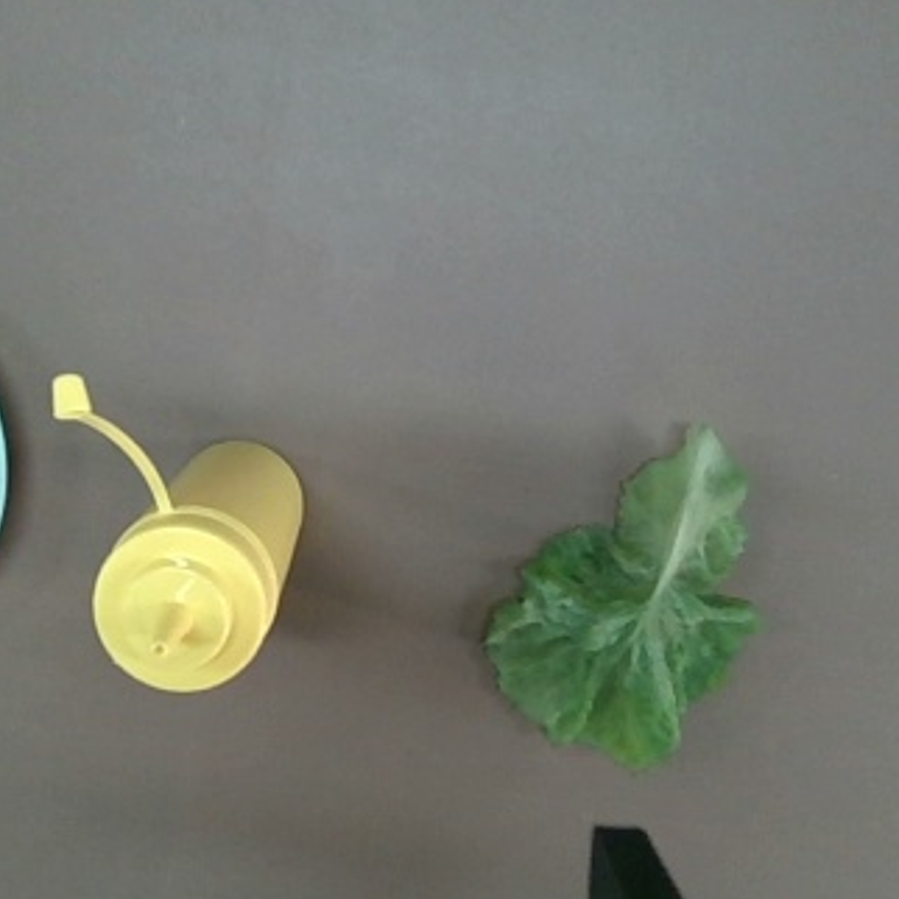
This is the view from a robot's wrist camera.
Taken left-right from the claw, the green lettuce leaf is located 5.5 inches to the right.
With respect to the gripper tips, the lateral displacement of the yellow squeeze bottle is 1.7 inches to the left.
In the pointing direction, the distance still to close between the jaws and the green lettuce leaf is 13.7 inches.
